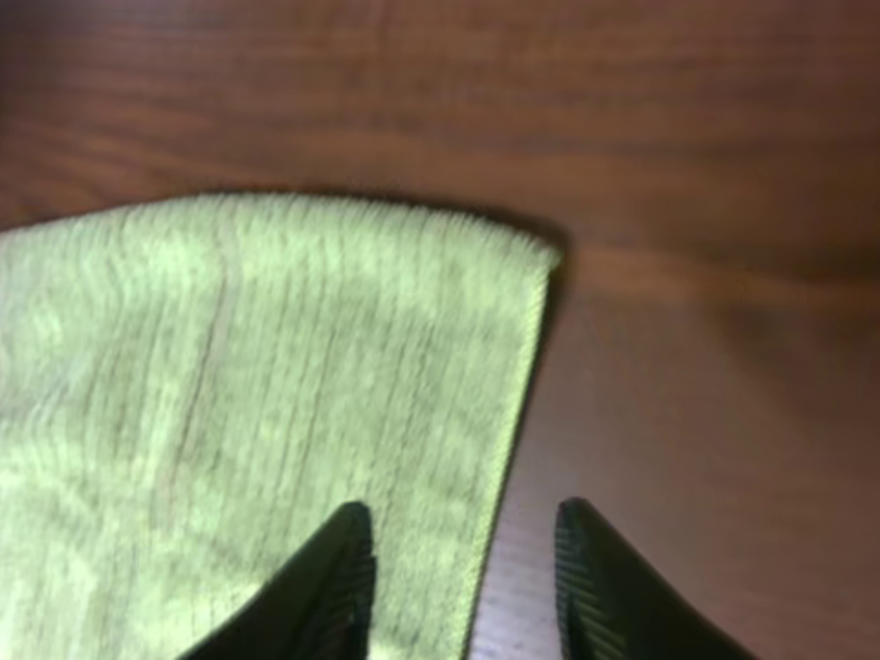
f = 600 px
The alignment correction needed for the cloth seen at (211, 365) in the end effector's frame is 0.098 metres left and 0.040 metres down.
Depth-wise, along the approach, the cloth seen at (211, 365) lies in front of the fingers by 0.135 metres.
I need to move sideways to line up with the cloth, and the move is 0.098 metres left.
